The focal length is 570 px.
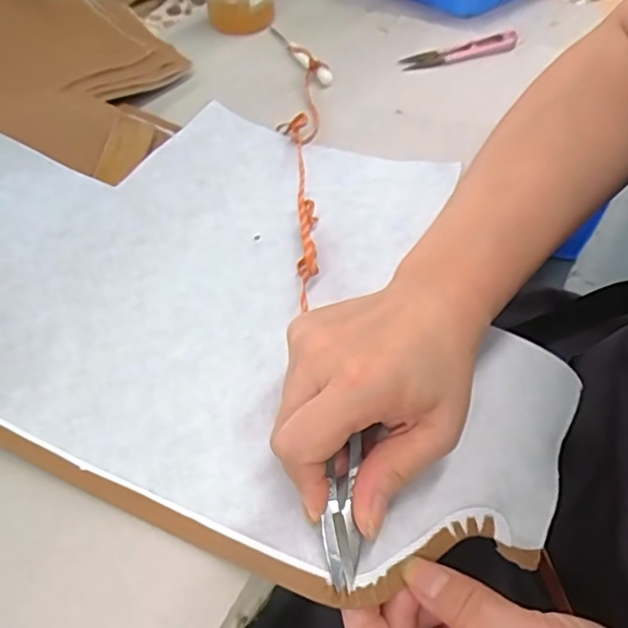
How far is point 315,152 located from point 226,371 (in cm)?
21.5

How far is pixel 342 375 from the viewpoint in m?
0.226

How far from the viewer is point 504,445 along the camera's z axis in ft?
0.909

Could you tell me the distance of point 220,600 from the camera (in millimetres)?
225

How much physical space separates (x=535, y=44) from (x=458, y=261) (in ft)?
1.212

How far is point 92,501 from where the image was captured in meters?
0.254

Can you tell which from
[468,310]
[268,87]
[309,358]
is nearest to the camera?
[309,358]

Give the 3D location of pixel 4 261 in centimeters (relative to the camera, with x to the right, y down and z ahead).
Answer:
(-18.6, -3.1, 33.1)

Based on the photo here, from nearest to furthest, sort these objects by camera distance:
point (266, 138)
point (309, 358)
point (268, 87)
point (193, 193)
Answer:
point (309, 358)
point (193, 193)
point (266, 138)
point (268, 87)

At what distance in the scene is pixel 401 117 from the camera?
1.551 ft

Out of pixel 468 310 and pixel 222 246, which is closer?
pixel 468 310

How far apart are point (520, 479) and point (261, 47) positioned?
474 mm

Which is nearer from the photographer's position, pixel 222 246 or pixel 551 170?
pixel 551 170

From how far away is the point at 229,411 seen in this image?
0.282m

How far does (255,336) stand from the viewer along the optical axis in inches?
12.65

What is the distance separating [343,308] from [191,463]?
0.102m

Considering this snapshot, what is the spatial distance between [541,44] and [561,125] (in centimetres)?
29.6

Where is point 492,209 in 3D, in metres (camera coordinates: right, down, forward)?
(0.085, -0.049, 0.288)

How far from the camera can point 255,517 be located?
247mm

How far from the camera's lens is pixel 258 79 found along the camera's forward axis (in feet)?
1.687

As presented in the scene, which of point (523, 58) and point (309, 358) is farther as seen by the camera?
point (523, 58)

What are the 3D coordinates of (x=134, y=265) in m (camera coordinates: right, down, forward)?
(-0.112, -0.030, 0.349)

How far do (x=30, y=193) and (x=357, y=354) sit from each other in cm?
25.8
